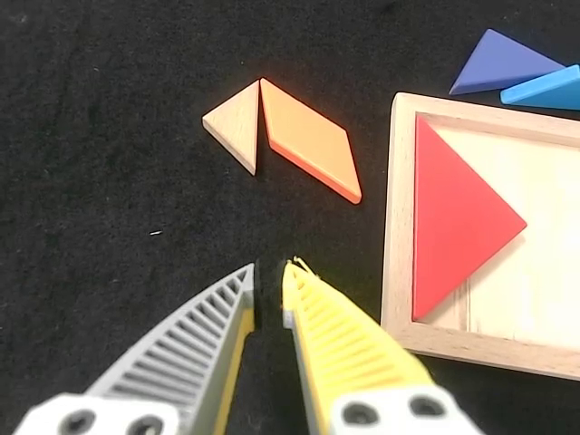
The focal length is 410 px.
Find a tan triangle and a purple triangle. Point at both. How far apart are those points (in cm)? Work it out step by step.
Tan triangle: at (237, 125), depth ≈ 18.9 cm
Purple triangle: at (503, 62), depth ≈ 20.9 cm
Offset across the image ≈ 13.7 cm
Depth offset = 20.9 − 18.9 = 2.0 cm
Straight-line distance = √(offset across the image² + depth offset²) = √(13.7² + 2.0²) = 13.8 cm
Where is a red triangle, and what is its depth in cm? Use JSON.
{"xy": [458, 222], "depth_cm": 17.6}
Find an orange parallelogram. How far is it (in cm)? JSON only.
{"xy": [308, 138], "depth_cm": 18.5}
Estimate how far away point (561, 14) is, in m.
0.237
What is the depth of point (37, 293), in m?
0.160
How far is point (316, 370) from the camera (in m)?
0.089
